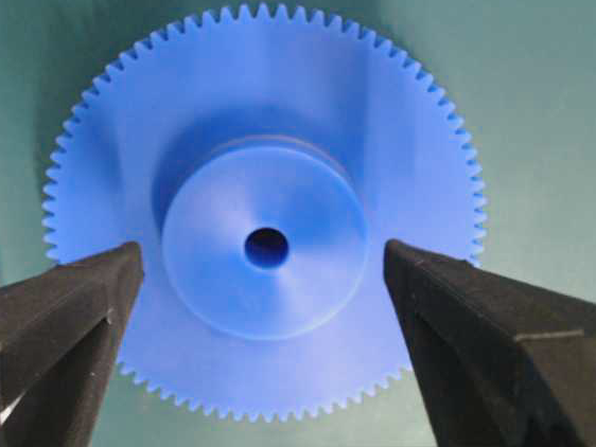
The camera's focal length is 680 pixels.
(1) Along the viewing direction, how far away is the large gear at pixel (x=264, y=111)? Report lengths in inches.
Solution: 7.2 in
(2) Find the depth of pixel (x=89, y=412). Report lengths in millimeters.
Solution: 132 mm
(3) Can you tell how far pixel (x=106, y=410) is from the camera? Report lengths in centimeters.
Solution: 23.0 cm
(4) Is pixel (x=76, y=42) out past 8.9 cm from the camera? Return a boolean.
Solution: true
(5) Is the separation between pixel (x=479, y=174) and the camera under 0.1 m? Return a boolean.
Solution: false
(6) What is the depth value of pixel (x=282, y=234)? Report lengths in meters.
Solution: 0.193 m
